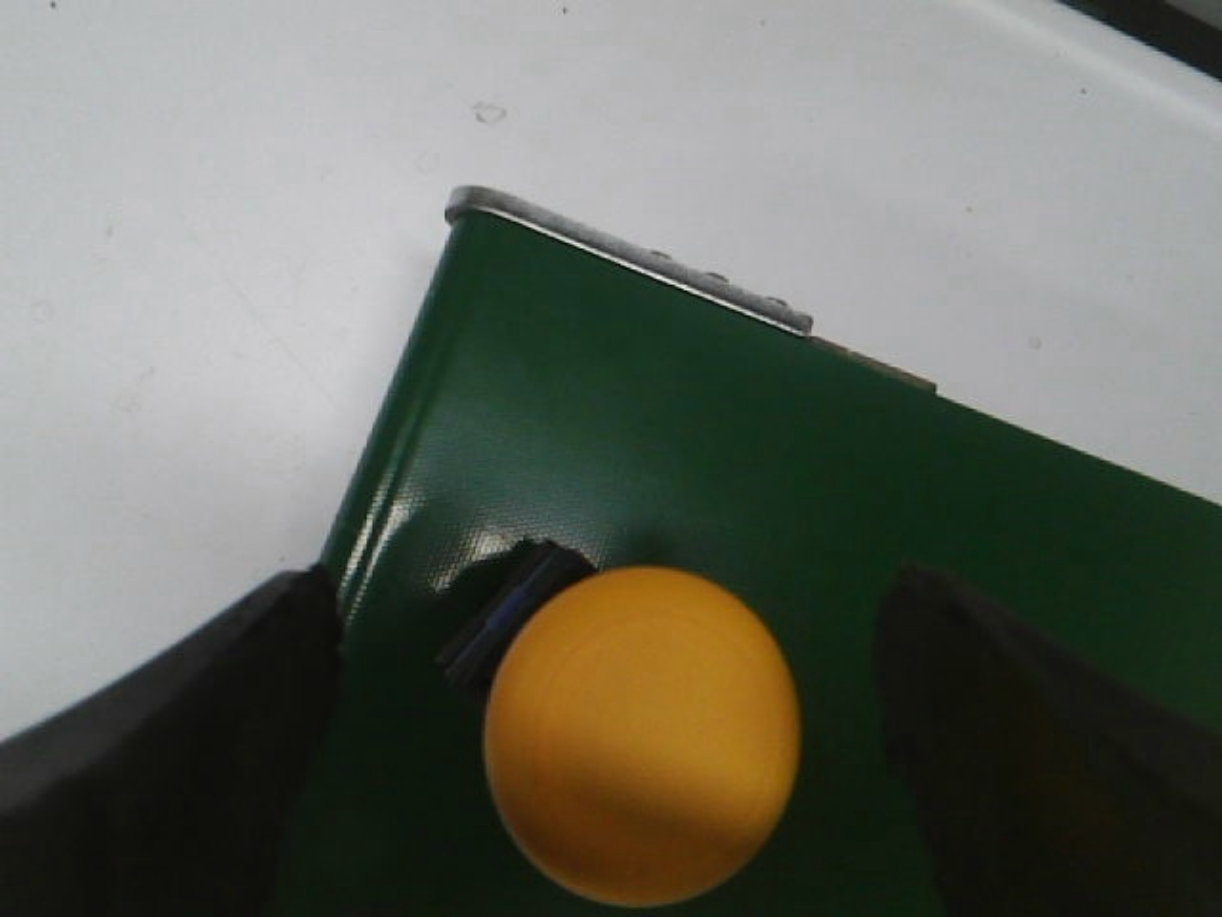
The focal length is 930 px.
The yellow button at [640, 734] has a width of 4 cm.
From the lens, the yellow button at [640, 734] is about 12 cm away.
